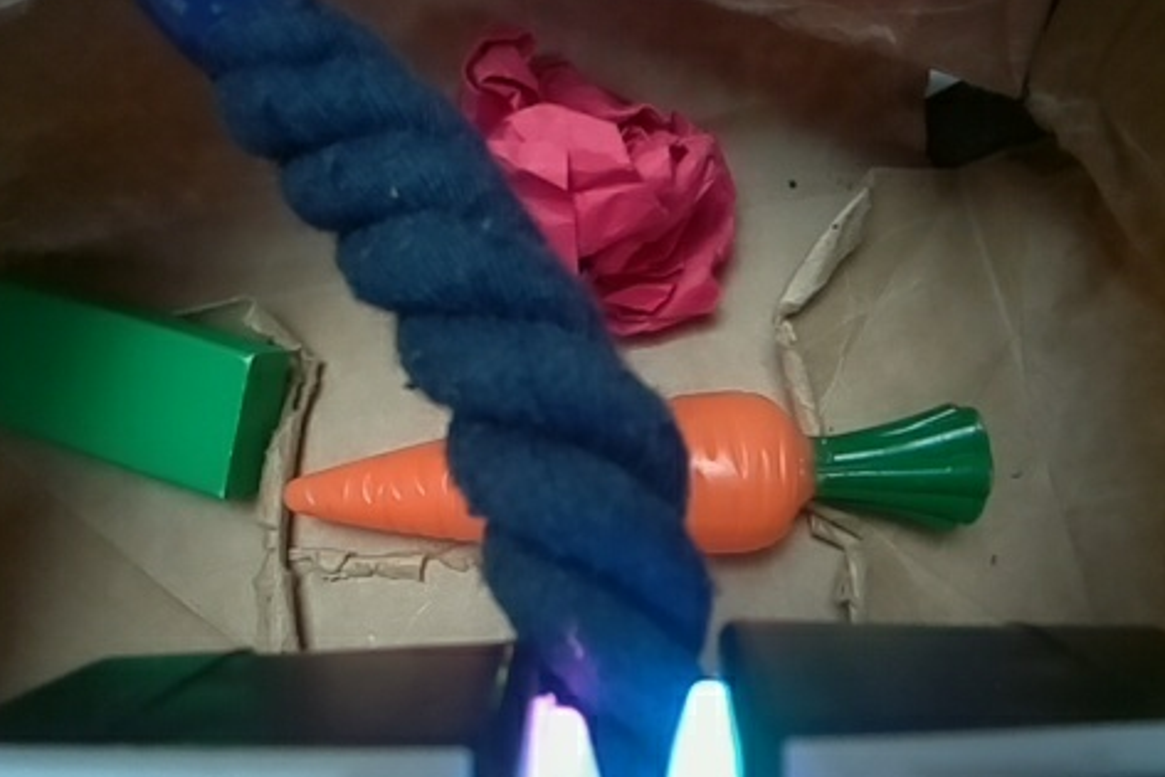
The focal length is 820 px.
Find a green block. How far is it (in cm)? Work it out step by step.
Position in the image: (169, 398)
Edges: (106, 459), (141, 313)
Span in the image = sqrt((141 - 106)^2 + (459 - 313)^2) = 150 px
Real span: about 2.9 cm
Distance = focal length * real span / span in the image = 820 * 2.9 / 150 = 15.9 cm
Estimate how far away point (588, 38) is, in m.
0.157
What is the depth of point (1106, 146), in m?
0.121
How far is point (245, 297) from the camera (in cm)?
17.0
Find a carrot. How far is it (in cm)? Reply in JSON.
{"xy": [924, 467], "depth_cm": 14.2}
